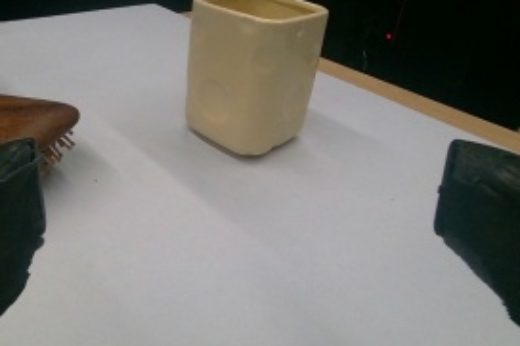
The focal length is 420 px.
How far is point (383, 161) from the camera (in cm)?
33.2
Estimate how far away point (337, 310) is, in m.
0.206
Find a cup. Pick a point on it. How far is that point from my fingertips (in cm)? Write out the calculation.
Where the fingertips would meet: pixel (234, 158), depth ≈ 11.2 cm
Cup: pixel (257, 27), depth ≈ 26.4 cm
Forward = object depth − fingertip depth = 26.4 − 11.2 = 15.2 cm
Right of the fingertips ≈ 2.7 cm
Down from the fingertips ≈ -7.2 cm
Distance = √(forward² + right² + down²) = √(15.2² + 2.7² + (-7.2)²) = 17.0 cm
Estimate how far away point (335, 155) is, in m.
0.334
